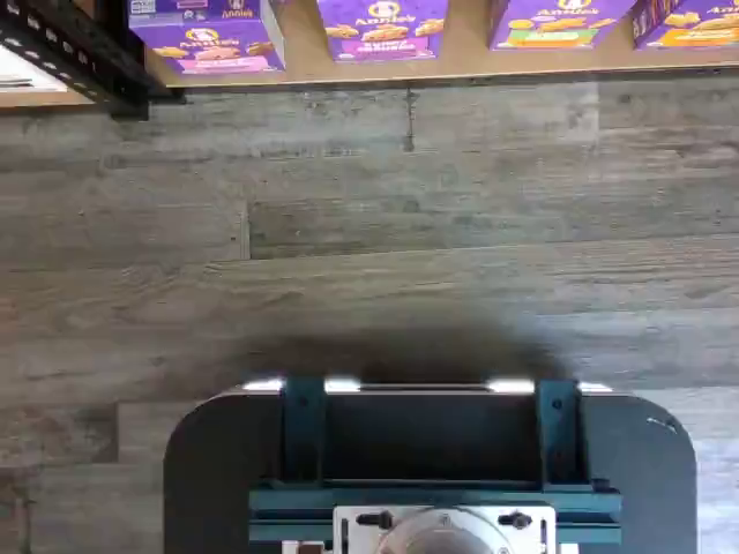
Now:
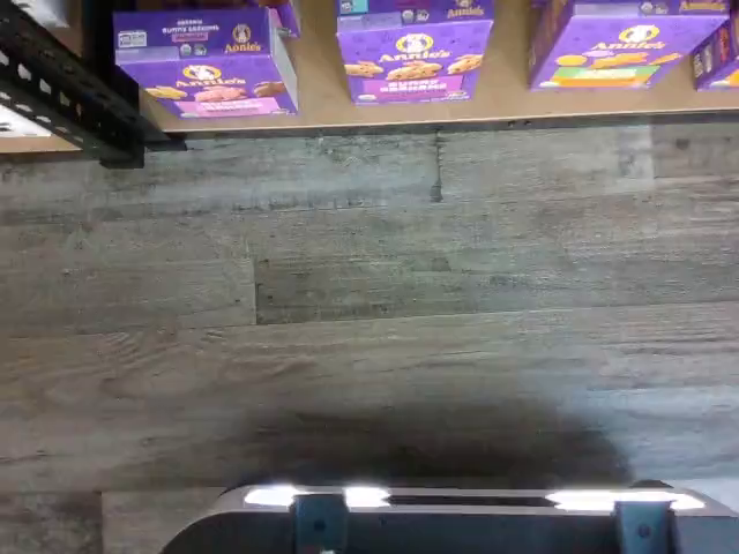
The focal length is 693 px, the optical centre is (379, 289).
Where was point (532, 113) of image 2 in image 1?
[491, 71]
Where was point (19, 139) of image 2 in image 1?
[39, 93]
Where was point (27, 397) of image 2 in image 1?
[50, 323]
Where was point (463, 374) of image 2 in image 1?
[431, 302]
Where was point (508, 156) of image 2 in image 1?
[472, 110]
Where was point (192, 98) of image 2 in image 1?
[192, 57]
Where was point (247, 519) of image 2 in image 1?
[245, 400]
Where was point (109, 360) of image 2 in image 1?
[121, 291]
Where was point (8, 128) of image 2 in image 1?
[31, 84]
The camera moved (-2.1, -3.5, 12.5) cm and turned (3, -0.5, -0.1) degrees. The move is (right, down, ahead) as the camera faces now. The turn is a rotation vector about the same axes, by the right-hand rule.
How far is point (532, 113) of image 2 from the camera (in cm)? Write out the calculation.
Same point in image 1: (491, 71)
Lens distortion: small
With the camera's turn undone = (491, 71) rotated by (-3, 0.5, 0.1) degrees = (496, 110)
Shift in x = 496 - 532 = -36 px
Pixels from centre = 496 - 379 = 117 px
Depth = (focal length * move right - pixels from centre * move ahead) / shift = (693 * (-2.1) - 117 * 12.5) / (-36) = (-1455.3 - 1462.5) / (-36) = -2917.8 / (-36) = 81.1 cm
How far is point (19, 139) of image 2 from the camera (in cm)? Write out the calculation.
Same point in image 1: (39, 93)
Lens distortion: small
With the camera's turn undone = (39, 93) rotated by (-3, 0.5, 0.1) degrees = (51, 132)
Shift in x = 51 - 19 = 32 px
Pixels from centre = 51 - 379 = -328 px
Depth = (focal length * move right - pixels from centre * move ahead) / shift = (693 * (-2.1) - (-328) * 12.5) / 32 = (-1455.3 - (-4100)) / 32 = 2644.7 / 32 = 82.6 cm
